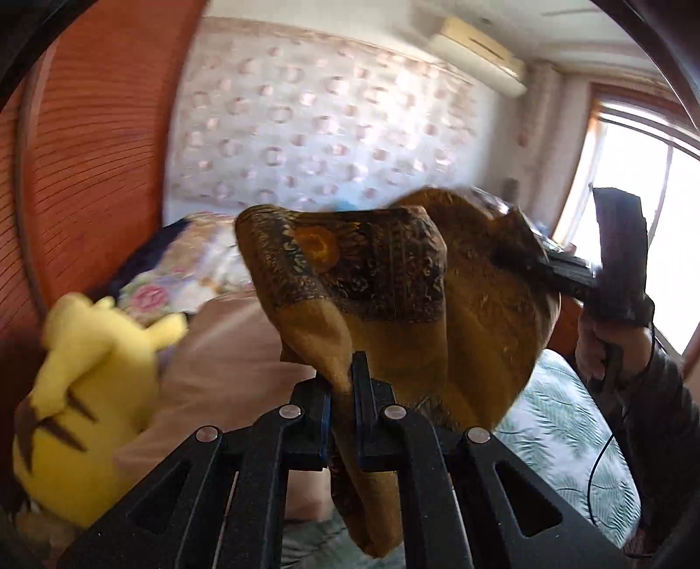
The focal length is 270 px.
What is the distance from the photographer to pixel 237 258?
35.76 inches

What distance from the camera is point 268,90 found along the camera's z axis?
1.38 metres

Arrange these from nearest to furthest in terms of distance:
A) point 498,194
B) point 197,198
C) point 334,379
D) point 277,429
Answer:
point 277,429 → point 334,379 → point 197,198 → point 498,194

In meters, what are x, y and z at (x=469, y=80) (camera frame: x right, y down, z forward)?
(1.001, -1.701, 1.459)

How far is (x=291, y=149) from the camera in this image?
1.65 metres

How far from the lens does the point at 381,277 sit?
0.13m

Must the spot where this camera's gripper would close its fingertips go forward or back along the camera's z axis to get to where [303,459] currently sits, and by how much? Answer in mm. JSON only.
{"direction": "back", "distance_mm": 68}

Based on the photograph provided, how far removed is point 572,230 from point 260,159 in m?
2.33

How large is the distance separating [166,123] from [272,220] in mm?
1093

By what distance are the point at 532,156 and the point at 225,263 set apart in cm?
229.2

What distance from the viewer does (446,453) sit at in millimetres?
63

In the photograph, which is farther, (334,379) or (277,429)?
(334,379)

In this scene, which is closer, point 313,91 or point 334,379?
point 334,379

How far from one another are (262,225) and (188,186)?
6.680 feet

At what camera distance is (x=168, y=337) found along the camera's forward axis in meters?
0.43

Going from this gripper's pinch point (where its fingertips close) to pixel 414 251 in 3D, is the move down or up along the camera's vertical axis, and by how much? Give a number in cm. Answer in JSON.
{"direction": "up", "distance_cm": 5.6}

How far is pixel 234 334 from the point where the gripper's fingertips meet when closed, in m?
0.15

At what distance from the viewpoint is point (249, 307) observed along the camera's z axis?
0.907ft

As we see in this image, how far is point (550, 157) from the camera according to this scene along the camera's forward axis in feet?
4.83

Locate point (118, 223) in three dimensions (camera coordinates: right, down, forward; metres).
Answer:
(-0.714, -0.230, 0.613)

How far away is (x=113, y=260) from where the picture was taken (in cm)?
62.5

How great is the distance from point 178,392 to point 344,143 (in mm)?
1899

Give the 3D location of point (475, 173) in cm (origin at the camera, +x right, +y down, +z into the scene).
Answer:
(111.4, -102.8, 192.5)

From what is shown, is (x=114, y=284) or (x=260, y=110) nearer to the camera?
(x=114, y=284)

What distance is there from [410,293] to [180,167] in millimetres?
2087

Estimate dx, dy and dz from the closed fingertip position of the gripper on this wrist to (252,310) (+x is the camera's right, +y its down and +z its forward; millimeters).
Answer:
(-94, -19, 139)

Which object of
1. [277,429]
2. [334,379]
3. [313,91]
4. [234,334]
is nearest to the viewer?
[277,429]
